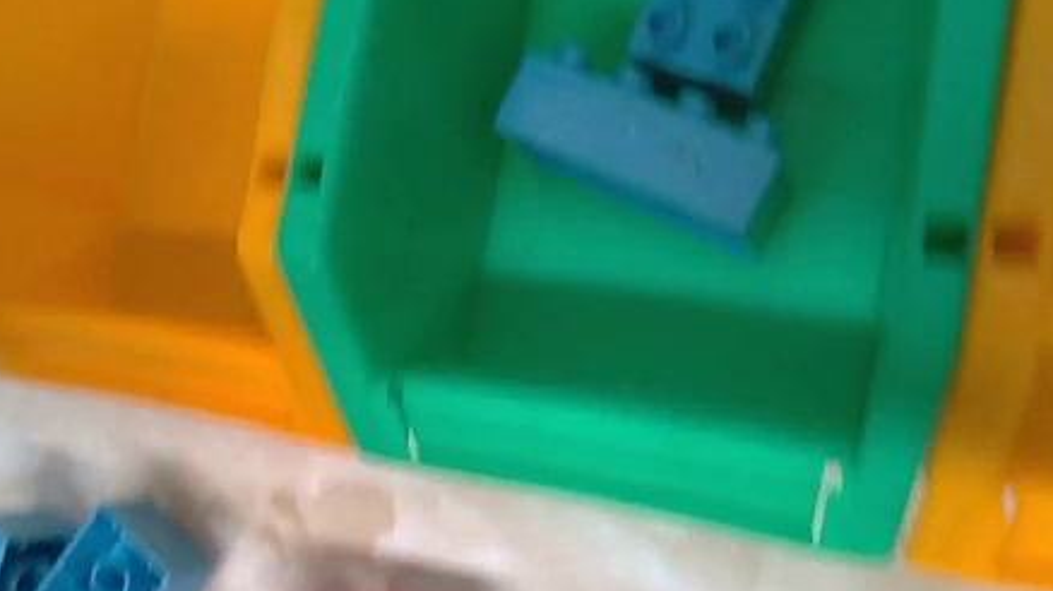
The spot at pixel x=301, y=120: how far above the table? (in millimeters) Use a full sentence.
Relative to the table, the height of the spot at pixel x=301, y=120 is 80 mm.
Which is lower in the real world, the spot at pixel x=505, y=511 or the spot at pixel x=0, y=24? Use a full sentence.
The one that's lower is the spot at pixel x=505, y=511.
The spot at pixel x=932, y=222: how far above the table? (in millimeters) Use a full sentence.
Measured up from the table, the spot at pixel x=932, y=222 is at 80 mm.
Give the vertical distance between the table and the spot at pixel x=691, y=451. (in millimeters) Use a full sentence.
The spot at pixel x=691, y=451 is 43 mm above the table.
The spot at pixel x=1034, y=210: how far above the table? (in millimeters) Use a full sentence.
Relative to the table, the height of the spot at pixel x=1034, y=210 is 81 mm.
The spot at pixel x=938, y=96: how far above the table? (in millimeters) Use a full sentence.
Measured up from the table, the spot at pixel x=938, y=96 is at 79 mm.
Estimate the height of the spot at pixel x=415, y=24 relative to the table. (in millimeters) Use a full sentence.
Relative to the table, the height of the spot at pixel x=415, y=24 is 61 mm.
